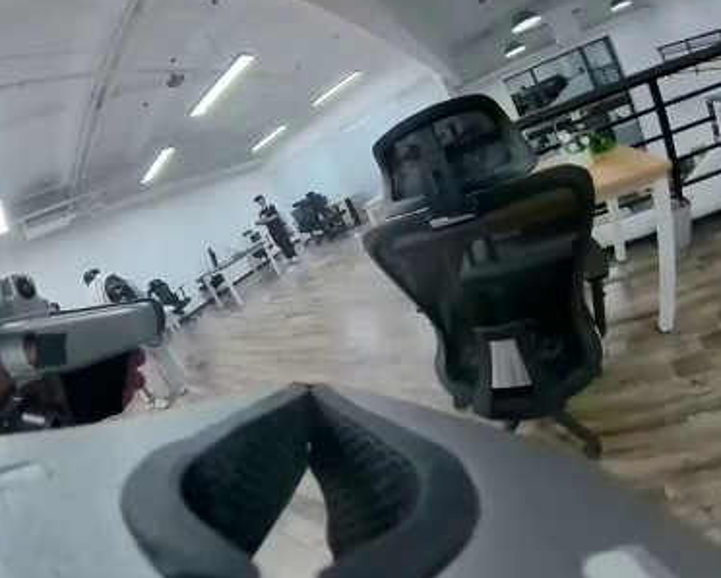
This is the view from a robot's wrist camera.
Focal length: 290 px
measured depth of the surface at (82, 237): 158.9 in
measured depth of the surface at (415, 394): 64.7 in
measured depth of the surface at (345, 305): 123.7 in
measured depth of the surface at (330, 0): 49.3 in
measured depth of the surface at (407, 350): 80.8 in
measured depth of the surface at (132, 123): 134.2 in
